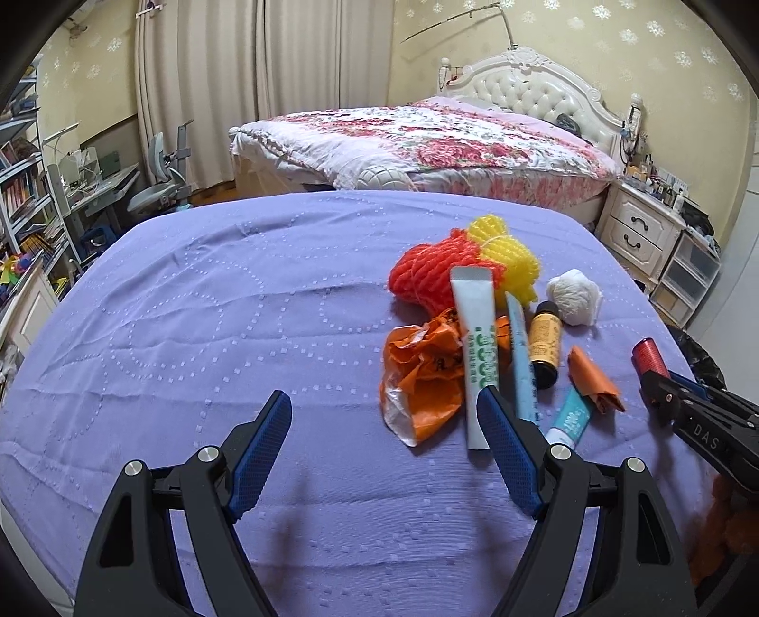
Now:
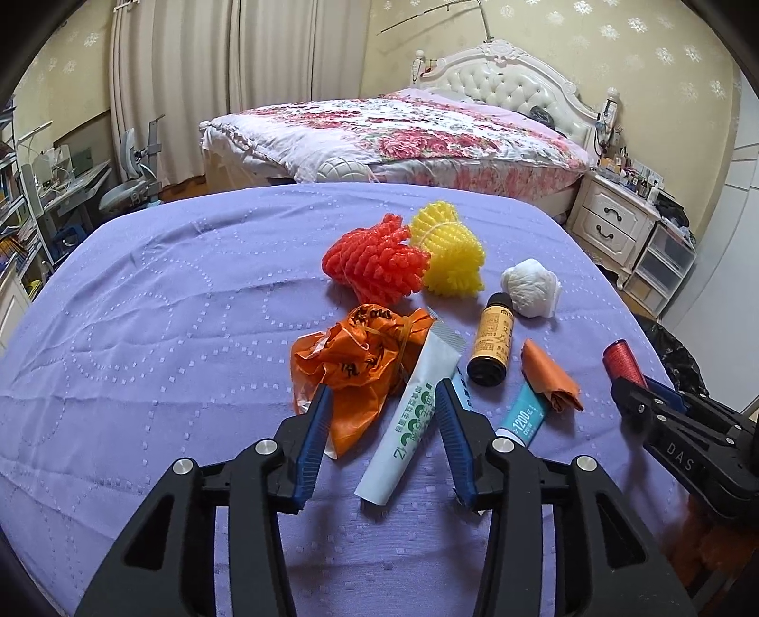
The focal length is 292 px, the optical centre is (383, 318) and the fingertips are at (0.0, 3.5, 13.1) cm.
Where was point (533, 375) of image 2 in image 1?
[580, 379]
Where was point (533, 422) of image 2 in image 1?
[581, 423]
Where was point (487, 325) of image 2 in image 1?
[539, 331]
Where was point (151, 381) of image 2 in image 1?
[202, 381]
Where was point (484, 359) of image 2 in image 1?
[538, 363]
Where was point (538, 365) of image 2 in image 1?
[584, 369]
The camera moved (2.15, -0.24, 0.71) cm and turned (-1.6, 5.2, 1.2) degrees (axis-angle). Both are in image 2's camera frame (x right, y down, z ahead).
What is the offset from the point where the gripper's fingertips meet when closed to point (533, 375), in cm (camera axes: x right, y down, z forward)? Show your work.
Match in image 1: (580, 379)
Lens distortion: too large to triangulate
Depth by eye ≈ 15.7 cm
Right of the camera ≈ 9.1 cm
Down from the camera ≈ 3.4 cm
From the fingertips = (right, down, depth) - fingertips = (9.1, 3.4, 15.7) - (0.0, 3.5, 13.1) = (9.1, -0.1, 2.6) cm
Between the fingers? no
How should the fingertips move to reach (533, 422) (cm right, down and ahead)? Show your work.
Match in image 1: (581, 423)
Lens distortion: too large to triangulate
Depth by eye ≈ 14.0 cm
Right of the camera ≈ 8.4 cm
Down from the camera ≈ 5.8 cm
From the fingertips = (right, down, depth) - fingertips = (8.4, 5.8, 14.0) - (0.0, 3.5, 13.1) = (8.4, 2.3, 0.9) cm
Between the fingers? no
